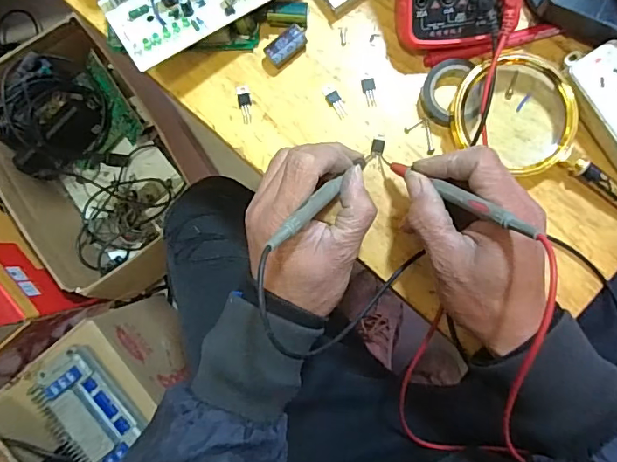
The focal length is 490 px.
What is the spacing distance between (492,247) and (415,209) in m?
0.053

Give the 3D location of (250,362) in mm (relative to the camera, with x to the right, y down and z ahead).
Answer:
(-38, 87, 336)

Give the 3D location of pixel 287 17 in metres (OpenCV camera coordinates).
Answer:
(-0.016, -0.169, 0.377)

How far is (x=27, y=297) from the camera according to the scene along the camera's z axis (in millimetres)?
713

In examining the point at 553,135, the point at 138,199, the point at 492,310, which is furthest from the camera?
the point at 138,199

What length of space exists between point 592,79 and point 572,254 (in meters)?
0.129

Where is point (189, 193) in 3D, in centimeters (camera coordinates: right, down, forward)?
(-13.1, -4.3, 54.3)

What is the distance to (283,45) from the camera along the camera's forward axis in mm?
374

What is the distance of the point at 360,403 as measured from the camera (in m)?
0.490

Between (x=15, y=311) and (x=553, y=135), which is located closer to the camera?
(x=553, y=135)

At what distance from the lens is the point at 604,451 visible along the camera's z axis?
295 mm

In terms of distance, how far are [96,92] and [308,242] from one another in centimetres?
72.6

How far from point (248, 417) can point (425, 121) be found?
251 millimetres

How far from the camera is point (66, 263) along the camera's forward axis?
0.794 m

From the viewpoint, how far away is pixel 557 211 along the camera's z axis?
0.370m

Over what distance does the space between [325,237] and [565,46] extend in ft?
0.801

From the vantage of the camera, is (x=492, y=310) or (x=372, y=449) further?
(x=372, y=449)

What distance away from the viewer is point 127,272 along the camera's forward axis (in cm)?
78.8

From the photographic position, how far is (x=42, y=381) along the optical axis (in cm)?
65.3

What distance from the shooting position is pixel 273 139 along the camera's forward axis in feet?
1.283

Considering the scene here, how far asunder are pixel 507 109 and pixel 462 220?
116 millimetres

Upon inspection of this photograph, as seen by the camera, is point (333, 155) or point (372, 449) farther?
point (372, 449)

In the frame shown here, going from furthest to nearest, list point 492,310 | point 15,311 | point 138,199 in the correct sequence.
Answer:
point 138,199, point 15,311, point 492,310
